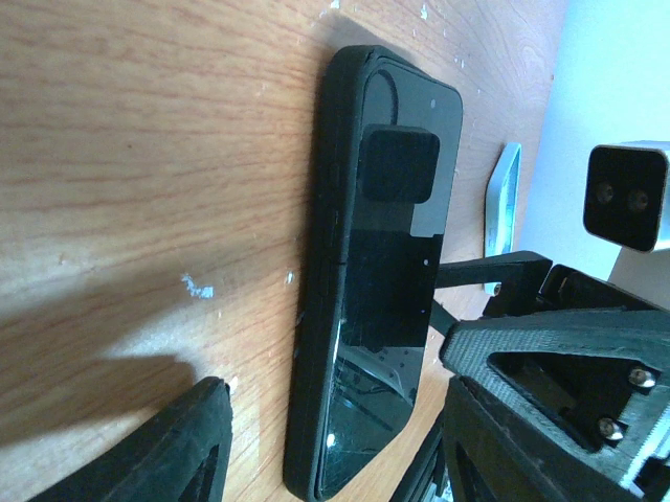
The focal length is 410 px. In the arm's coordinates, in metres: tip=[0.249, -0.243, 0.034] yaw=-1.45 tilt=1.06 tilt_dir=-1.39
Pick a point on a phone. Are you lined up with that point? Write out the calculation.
Phone: at (389, 119)
Where the gripper would land, going straight down: (245, 364)
Offset right in the picture ≈ 0.049 m
Offset up in the picture ≈ 0.060 m
Picture right, in the arm's axes = (cos(yaw), sin(yaw)) = (cos(-1.45), sin(-1.45)) = (0.121, -0.993)
Picture up, in the arm's axes = (-sin(yaw), cos(yaw)) = (0.993, 0.121)
Move = offset right × picture right + offset up × picture up = 0.049 × (0.121, -0.993) + 0.060 × (0.993, 0.121) = (0.066, -0.041) m
New position = tip + move = (0.249, -0.243) + (0.066, -0.041) = (0.315, -0.284) m
Length of the move = √(0.066² + (-0.041)²) = 0.078 m
Lined up (within 0.02 m)? 0.078 ≥ 0.02, so no
